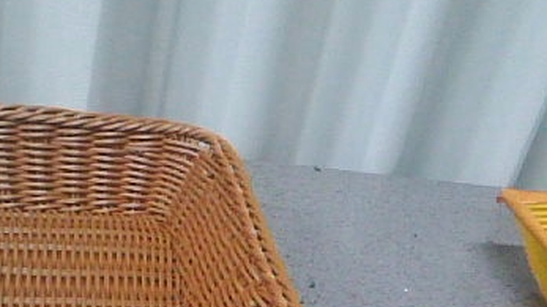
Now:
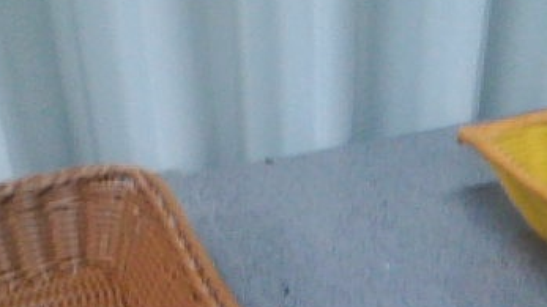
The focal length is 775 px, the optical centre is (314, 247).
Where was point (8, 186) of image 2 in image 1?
[98, 118]
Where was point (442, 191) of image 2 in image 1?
[469, 239]
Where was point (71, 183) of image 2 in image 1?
[154, 131]
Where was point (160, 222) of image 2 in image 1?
[228, 187]
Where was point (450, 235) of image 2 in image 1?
[469, 279]
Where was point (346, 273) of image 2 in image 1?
[370, 285]
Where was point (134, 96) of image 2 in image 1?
[216, 75]
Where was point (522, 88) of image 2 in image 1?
out of view
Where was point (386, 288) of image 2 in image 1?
out of view
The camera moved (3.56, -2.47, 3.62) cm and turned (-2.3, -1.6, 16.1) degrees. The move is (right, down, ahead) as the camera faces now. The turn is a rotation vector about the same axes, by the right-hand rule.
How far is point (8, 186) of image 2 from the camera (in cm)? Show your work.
Same point in image 1: (98, 118)
Lens distortion: small
Without the rotation = (98, 118) rotated by (2.3, 1.6, -16.1) degrees = (88, 149)
Shift in x = 88 - 8 = 80 px
Pixels from centre = 88 - 314 = -226 px
Depth = (focal length · move right - pixels from centre · move ahead) / shift = (775 · 3.56 - (-226) · 3.62) / 80 = (2759 - (-818.12)) / 80 = 3577.12 / 80 = 44.7 cm
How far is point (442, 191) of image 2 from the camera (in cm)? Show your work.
Same point in image 1: (469, 239)
Lens distortion: small
Without the rotation = (469, 239) rotated by (2.3, 1.6, -16.1) degrees = (479, 162)
Shift in x = 479 - 442 = 37 px
Pixels from centre = 479 - 314 = 165 px
Depth = (focal length · move right - pixels from centre · move ahead) / shift = (775 · 3.56 - 165 · 3.62) / 37 = (2759 - 597.3) / 37 = 2161.7 / 37 = 58.4 cm
